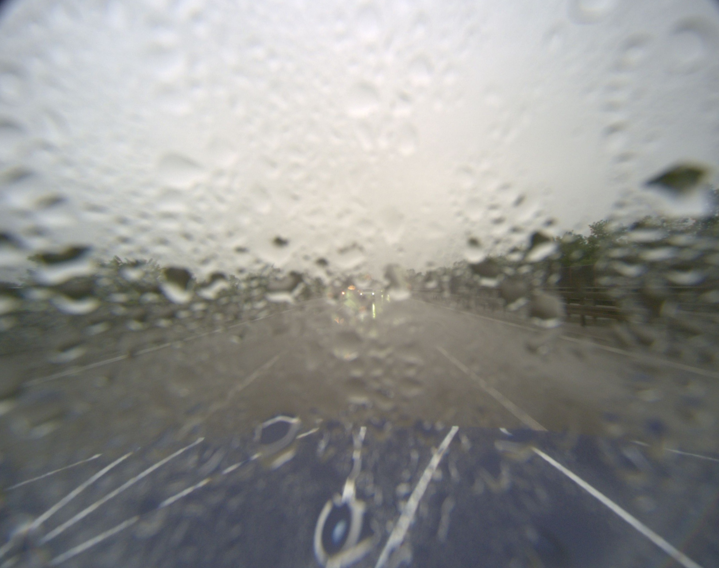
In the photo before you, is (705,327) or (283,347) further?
(283,347)

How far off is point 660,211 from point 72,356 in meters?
46.2

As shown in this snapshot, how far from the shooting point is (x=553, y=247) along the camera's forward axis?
4152 cm

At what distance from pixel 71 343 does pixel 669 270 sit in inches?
1621

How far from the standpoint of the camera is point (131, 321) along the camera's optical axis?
454 inches

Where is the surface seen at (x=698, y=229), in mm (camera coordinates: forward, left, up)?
(25623, -32579, 5224)

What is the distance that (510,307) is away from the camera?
42.1 ft

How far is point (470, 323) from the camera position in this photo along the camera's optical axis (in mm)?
10096

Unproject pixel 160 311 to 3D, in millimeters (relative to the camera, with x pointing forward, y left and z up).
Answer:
(13193, 9566, -1340)

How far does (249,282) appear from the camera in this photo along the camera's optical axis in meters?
47.2

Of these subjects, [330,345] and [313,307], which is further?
[313,307]

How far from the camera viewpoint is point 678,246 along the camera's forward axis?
2685 centimetres

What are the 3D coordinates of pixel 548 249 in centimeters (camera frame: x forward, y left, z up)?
(4555, -3203, 567)

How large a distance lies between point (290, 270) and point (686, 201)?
39340 millimetres

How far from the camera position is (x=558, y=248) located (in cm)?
4171

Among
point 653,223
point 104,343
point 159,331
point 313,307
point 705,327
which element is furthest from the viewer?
point 653,223

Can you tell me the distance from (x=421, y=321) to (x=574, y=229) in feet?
159

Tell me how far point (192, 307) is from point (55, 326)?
6.68 metres

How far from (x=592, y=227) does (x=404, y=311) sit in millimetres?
39243

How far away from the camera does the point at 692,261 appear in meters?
22.6

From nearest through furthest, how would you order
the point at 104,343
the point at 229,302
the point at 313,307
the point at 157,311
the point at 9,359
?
the point at 9,359, the point at 104,343, the point at 157,311, the point at 229,302, the point at 313,307

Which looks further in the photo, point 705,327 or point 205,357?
point 205,357

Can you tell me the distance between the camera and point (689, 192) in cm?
2590
